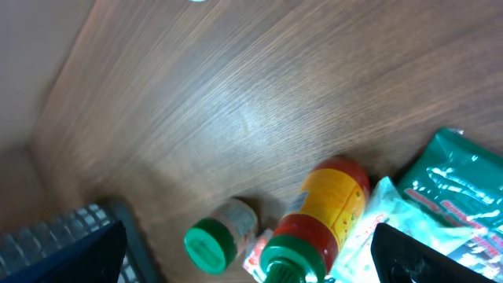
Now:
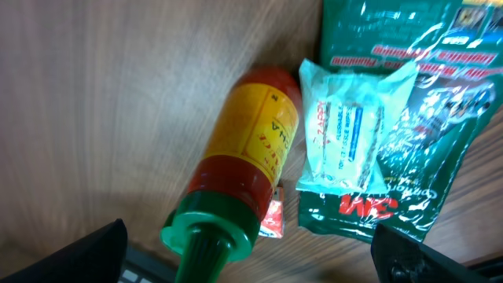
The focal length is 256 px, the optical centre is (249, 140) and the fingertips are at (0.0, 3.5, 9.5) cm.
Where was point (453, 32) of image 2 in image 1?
out of view
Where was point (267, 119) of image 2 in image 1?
[350, 209]
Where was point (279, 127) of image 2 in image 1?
[353, 219]
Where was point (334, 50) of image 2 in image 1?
[414, 185]
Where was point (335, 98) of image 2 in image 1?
[395, 218]
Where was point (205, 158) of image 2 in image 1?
[300, 213]
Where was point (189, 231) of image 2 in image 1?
[276, 260]
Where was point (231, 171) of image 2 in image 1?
[319, 233]
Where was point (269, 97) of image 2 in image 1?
[354, 191]
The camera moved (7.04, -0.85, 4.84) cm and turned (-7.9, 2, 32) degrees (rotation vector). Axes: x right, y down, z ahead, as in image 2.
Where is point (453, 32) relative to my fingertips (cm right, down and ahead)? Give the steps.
In image 1: out of view, so can't triangulate
Depth by eye: about 15.7 cm
Right of the camera: about 12.7 cm
Down from the camera: about -6.7 cm
Offset = (right, down, depth) - fingertips = (12.7, -6.7, 15.7) - (0.0, 3.5, 9.5) = (12.7, -10.2, 6.2) cm
Between the fingers? no
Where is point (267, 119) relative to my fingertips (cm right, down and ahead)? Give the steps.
In image 1: (350, 209)
Lens distortion: small
Corrected for the turn = (350, 209) rotated by (7.9, -2, -32) degrees = (350, 114)
Parallax in x = 350 - 267 = 83 px
Pixels from centre = 350 - 249 = 101 px
Depth = (focal length * move right - pixels from centre * move ahead) / parallax = (256 * 7.04 - 101 * 4.84) / 83 = (1802.24 - 488.84) / 83 = 1313.4 / 83 = 15.8 cm
Right of the camera = (x - centre x) * depth / focal length = (267 - 249) * 15.8 / 256 = 1.1 cm
Down from the camera = (y - centre y) * depth / focal length = (119 - 140) * 15.8 / 256 = -1.3 cm
Offset = (right, down, depth) - fingertips = (1.1, -1.3, 15.8) - (0.0, 3.5, 9.5) = (1.1, -4.8, 6.3) cm
Between the fingers? no
